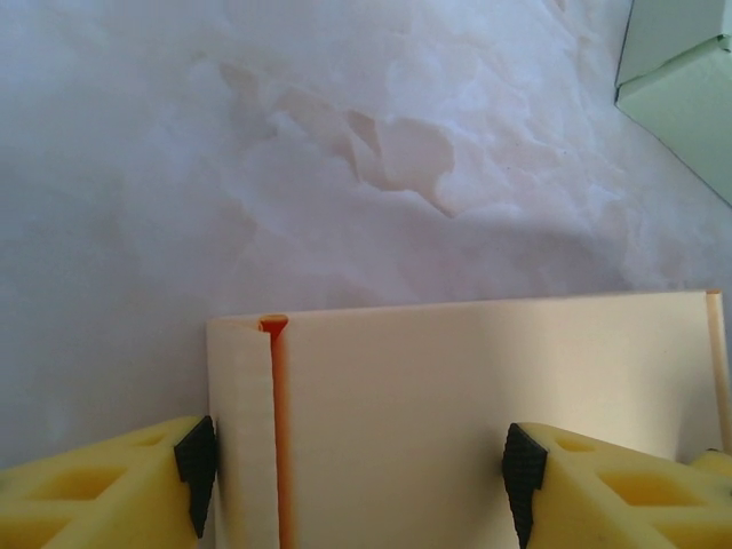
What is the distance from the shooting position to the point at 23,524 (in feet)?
0.192

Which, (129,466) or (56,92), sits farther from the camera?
(56,92)

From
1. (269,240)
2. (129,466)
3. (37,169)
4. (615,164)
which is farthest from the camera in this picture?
(615,164)

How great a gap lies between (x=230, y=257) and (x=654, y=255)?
7.42 inches

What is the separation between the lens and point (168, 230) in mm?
104

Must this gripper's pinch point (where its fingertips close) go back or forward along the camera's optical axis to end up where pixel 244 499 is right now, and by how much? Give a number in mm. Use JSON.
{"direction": "back", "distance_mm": 21}

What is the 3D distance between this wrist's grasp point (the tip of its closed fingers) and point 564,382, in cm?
5.0

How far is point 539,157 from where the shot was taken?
168mm

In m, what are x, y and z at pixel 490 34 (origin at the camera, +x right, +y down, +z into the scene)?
(0.047, -0.087, 0.160)

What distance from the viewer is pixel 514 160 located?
16.1 cm

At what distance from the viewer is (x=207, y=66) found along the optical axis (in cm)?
11.1

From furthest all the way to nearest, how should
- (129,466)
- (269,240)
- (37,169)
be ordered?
(269,240) → (37,169) → (129,466)

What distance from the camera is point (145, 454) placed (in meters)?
0.074

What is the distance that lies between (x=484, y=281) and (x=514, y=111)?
0.214ft

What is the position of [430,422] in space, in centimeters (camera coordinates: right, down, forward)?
(1.4, 2.8, 8.8)

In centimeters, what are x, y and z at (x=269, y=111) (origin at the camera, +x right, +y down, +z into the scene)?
(-2.3, -4.4, 11.8)

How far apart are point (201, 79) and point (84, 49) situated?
0.025m

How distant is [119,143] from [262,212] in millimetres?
35

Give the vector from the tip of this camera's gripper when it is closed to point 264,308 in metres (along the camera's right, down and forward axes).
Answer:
(-0.024, -0.027, 0.020)

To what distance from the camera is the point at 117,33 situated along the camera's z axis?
0.334 ft

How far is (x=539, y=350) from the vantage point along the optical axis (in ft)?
0.336

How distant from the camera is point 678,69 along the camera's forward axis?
172 mm

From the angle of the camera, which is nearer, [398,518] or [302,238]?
[398,518]

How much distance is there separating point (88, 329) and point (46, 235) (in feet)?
0.071

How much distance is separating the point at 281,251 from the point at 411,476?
0.206 ft

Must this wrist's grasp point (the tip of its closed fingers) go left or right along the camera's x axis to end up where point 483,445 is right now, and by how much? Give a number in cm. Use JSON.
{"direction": "right", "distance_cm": 2.5}
